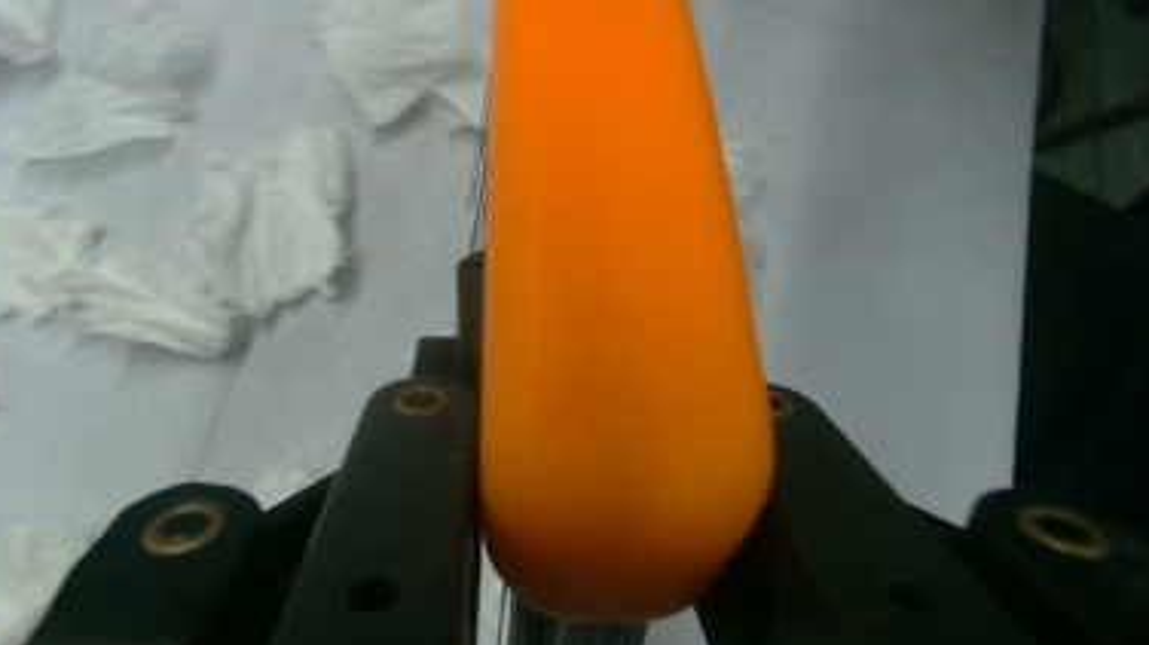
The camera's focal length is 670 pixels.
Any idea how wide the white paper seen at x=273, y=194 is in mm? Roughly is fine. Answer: 40 mm
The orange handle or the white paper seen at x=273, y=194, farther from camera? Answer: The white paper
